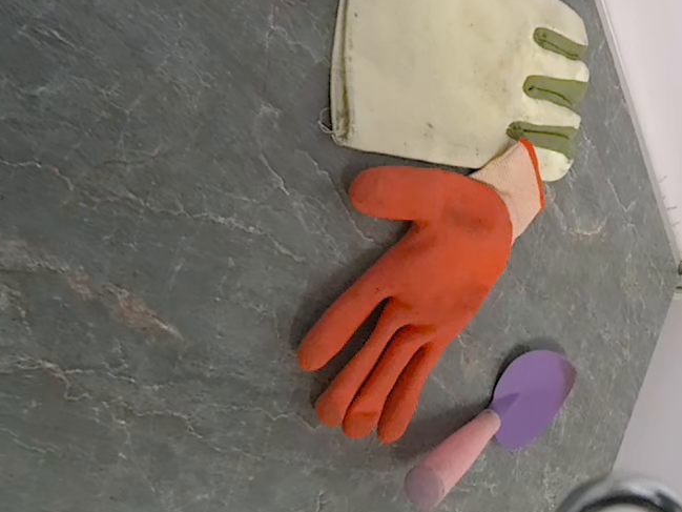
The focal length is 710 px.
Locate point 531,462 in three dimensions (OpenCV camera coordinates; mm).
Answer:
(157, 164, 588)

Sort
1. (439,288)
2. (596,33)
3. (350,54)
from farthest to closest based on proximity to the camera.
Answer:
(596,33), (439,288), (350,54)

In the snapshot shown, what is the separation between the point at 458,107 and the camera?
0.455 m

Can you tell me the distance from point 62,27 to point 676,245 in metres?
0.708

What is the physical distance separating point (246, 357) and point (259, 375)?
0.012 m

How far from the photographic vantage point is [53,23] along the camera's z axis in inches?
12.15

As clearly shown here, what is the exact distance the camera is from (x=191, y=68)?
0.344 meters

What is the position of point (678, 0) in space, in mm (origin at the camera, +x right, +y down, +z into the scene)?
(288, -213, 567)

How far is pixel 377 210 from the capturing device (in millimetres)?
409

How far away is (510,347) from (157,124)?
1.018ft

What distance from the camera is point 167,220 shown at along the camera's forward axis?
347mm

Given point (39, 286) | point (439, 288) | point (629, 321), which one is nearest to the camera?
point (39, 286)

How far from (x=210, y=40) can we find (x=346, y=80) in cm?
7.0

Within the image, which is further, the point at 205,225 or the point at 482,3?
the point at 482,3

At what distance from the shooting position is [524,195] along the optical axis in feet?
1.638

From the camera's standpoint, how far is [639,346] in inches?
28.88

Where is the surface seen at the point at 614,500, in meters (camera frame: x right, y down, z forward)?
(0.035, 0.030, 0.087)

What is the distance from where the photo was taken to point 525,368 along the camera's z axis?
54.9 centimetres

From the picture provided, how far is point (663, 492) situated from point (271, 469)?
33.1 centimetres

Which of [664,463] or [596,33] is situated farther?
[664,463]

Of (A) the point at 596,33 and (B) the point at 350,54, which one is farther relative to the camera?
(A) the point at 596,33

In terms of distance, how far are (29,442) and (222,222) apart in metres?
0.105

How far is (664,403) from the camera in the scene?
2.442ft
